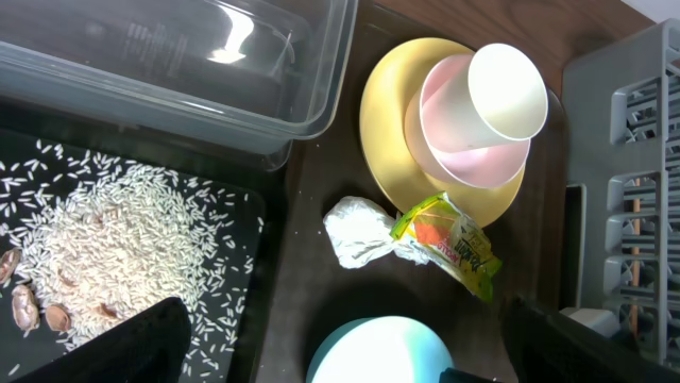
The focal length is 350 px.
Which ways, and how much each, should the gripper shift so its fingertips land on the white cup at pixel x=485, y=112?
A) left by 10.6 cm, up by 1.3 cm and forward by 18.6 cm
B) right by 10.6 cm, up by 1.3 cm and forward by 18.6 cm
B) right by 10.6 cm, up by 1.3 cm and forward by 18.6 cm
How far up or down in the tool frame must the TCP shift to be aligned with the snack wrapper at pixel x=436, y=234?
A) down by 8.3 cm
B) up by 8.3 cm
A) down by 8.3 cm
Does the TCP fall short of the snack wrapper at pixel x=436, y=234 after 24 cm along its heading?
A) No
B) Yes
A) No
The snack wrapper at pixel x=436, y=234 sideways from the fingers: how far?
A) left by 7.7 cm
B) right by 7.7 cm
B) right by 7.7 cm
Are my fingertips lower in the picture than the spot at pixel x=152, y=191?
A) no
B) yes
B) yes
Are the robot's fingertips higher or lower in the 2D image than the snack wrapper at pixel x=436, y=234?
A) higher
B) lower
B) lower
